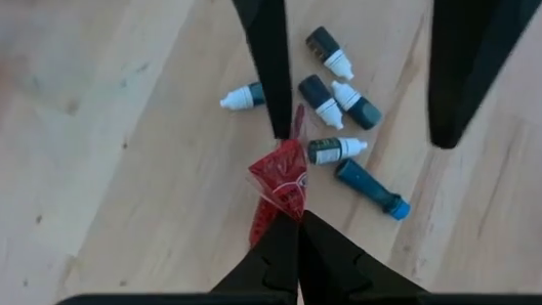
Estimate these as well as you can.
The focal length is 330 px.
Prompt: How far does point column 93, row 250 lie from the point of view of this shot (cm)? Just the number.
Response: 24.7

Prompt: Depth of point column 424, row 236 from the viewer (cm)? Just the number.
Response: 28.3

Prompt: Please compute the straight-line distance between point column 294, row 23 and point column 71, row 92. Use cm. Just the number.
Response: 19.1

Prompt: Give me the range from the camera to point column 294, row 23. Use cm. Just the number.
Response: 28.9

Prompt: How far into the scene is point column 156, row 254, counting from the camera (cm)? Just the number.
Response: 25.3

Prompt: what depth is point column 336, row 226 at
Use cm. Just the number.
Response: 27.4

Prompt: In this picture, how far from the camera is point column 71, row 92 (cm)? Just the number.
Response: 25.7

